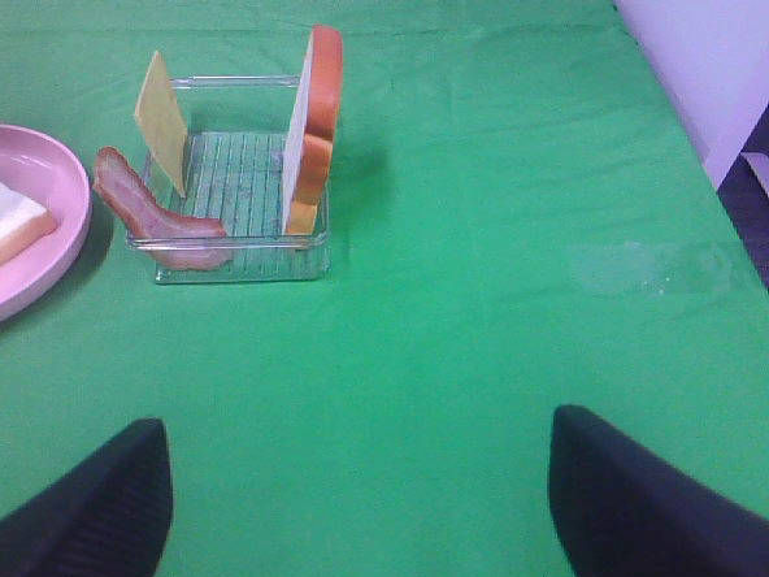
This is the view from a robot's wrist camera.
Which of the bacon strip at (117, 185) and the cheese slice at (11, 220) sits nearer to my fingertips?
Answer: The bacon strip
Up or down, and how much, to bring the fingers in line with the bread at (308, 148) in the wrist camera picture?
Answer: 8 mm up
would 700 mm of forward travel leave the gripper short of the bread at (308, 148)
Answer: No
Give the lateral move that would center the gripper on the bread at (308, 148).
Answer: 22 mm to the left
